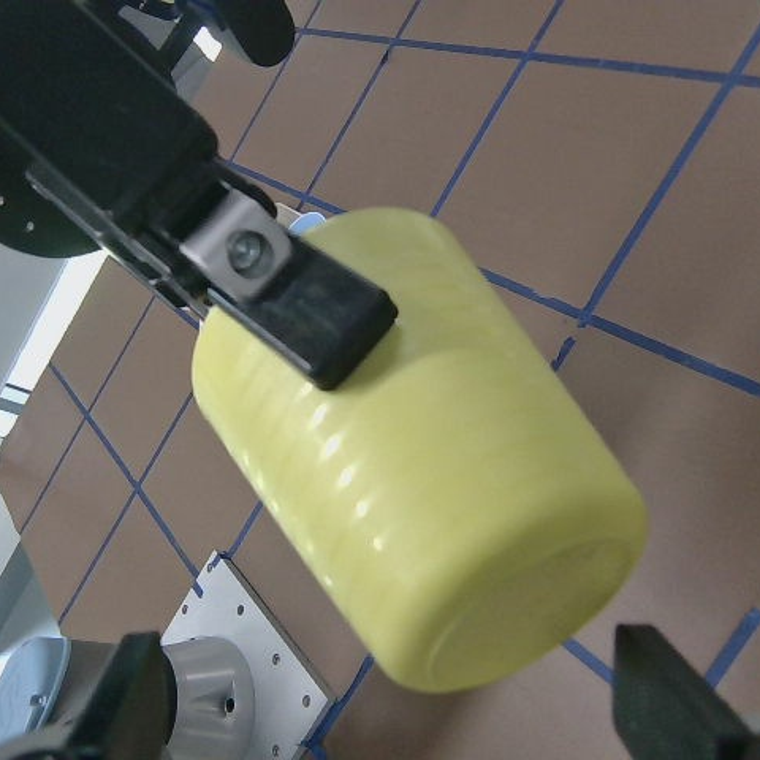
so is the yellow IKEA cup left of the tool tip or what No.
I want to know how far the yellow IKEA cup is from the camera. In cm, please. 14.8 cm.
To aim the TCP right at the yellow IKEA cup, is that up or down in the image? Up.
